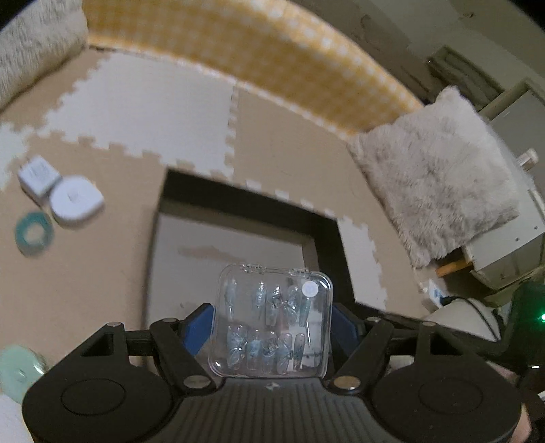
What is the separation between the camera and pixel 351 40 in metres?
1.113

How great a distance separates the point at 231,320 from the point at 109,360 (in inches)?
3.24

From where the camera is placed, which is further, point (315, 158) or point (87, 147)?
point (315, 158)

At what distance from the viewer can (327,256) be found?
29.5 centimetres

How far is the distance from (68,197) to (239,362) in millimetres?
216

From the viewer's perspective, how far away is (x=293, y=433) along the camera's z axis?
0.043 m

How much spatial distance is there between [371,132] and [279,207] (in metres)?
0.461

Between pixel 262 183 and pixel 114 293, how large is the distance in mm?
251

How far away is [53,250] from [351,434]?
0.844 feet

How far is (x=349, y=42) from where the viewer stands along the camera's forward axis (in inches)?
15.12

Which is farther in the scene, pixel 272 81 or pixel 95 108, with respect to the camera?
pixel 272 81

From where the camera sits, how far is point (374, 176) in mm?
543

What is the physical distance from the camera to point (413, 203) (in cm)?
48.9

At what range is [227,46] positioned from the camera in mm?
376

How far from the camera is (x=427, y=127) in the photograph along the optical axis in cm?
45.8

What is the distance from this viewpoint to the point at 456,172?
0.422 meters

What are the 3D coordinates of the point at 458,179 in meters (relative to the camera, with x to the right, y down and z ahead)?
(0.402, -0.148, 0.422)

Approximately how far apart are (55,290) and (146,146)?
210mm

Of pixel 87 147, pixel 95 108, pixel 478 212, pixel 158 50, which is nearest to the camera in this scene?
pixel 87 147

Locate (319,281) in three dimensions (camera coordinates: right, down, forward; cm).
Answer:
(2.8, 2.0, 14.6)

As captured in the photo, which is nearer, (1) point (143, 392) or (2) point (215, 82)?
(1) point (143, 392)

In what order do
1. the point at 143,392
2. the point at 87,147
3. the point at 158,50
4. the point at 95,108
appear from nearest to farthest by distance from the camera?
the point at 143,392, the point at 87,147, the point at 95,108, the point at 158,50

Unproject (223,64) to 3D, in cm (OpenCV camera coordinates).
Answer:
(-10.0, -38.2, 41.9)
